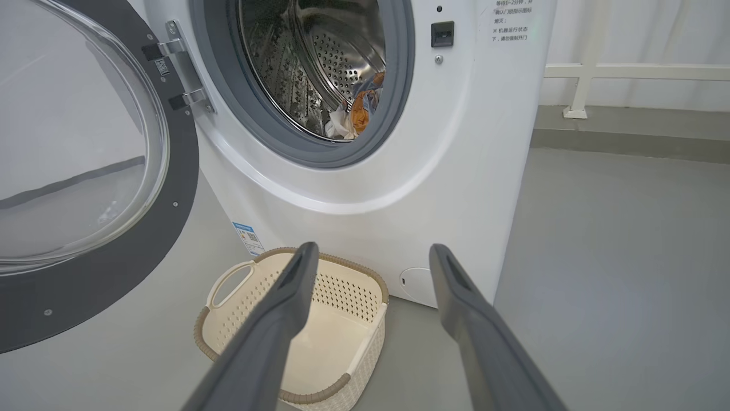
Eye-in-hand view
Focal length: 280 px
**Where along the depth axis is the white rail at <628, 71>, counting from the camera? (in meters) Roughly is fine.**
Around 0.77 m

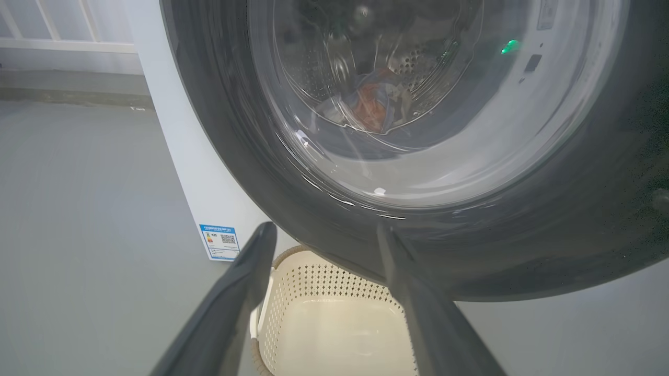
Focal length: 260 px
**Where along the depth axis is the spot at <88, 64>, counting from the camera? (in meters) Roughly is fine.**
Around 0.96 m

